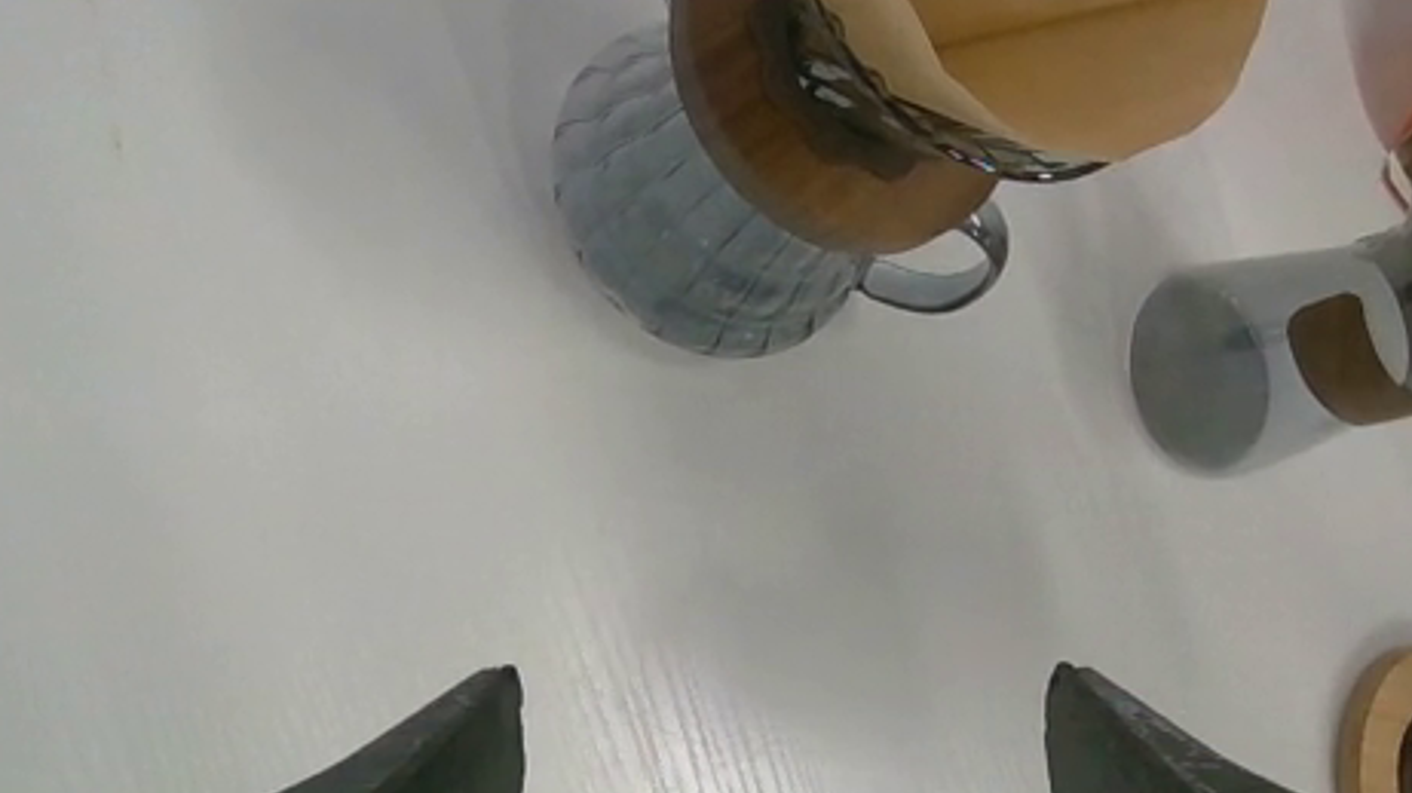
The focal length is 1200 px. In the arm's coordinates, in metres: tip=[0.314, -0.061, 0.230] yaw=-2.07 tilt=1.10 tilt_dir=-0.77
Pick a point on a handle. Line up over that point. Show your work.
Handle: pixel (914, 289)
Where the gripper would land: (438, 716)
Offset right in the picture ≈ 0.144 m
Offset up in the picture ≈ 0.143 m
Picture right, in the arm's axes = (cos(yaw), sin(yaw)) = (cos(-2.07), sin(-2.07)) = (-0.479, -0.878)
Picture up, in the arm's axes = (-sin(yaw), cos(yaw)) = (0.878, -0.479)
Move = offset right × picture right + offset up × picture up = 0.144 × (-0.479, -0.878) + 0.143 × (0.878, -0.479) = (0.057, -0.195) m
Goal = tip + move = (0.314, -0.061) + (0.057, -0.195) = (0.371, -0.256) m
Length of the move = √(0.057² + (-0.195)²) = 0.203 m
Already lined up (within 0.02 m)? 0.203 ≥ 0.02, so no
